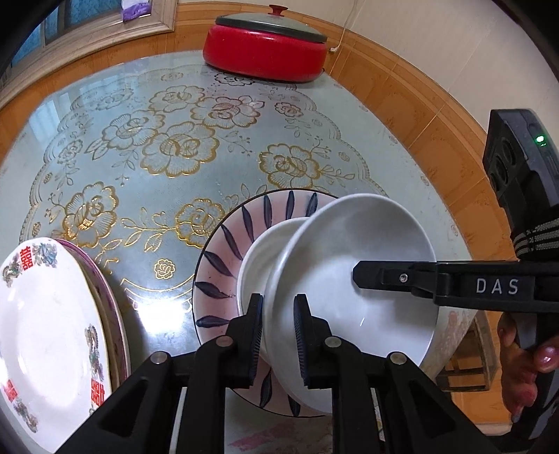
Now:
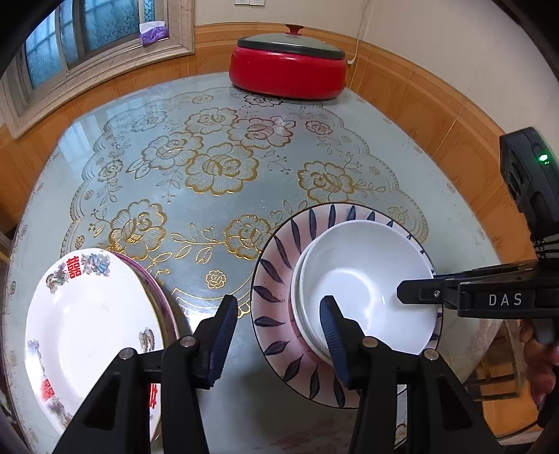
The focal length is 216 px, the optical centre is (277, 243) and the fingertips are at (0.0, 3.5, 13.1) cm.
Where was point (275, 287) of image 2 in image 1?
[223, 281]
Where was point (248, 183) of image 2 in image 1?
[205, 164]
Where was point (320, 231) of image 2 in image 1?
[277, 219]
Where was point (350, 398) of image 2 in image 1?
[304, 408]
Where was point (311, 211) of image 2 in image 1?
[266, 197]
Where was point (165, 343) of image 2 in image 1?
[108, 341]
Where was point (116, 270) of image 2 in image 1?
[63, 261]
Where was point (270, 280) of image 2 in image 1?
[216, 274]
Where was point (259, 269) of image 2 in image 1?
[203, 263]
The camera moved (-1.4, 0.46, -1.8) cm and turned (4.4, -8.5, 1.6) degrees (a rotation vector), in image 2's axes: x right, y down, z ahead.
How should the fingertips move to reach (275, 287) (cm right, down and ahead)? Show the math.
Same point in image 1: (223, 281)
Lens distortion: too large to triangulate
Estimated depth ≈ 16.6 cm
Right of the camera = (x - centre x) * depth / focal length = (275 - 277) * 16.6 / 216 = -0.2 cm
Down from the camera = (y - centre y) * depth / focal length = (287 - 243) * 16.6 / 216 = 3.4 cm
From the fingertips = (right, down, depth) - fingertips = (-0.2, 3.4, 16.6) - (0.0, 3.5, 13.1) = (-0.2, -0.1, 3.5) cm
Between the fingers? no
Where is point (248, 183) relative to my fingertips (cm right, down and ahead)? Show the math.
Same point in image 1: (205, 164)
Lens distortion: small
With the camera's turn undone = (205, 164) rotated by (-4.4, 8.5, -1.6) degrees = (239, 186)
Parallax in x = 239 - 248 = -9 px, too small to triangulate
Estimated depth ≈ 26.9 cm
Right of the camera ≈ -3.8 cm
Down from the camera ≈ -7.9 cm
From the fingertips = (right, down, depth) - fingertips = (-3.8, -7.9, 26.9) - (0.0, 3.5, 13.1) = (-3.8, -11.4, 13.8) cm
Between the fingers? no
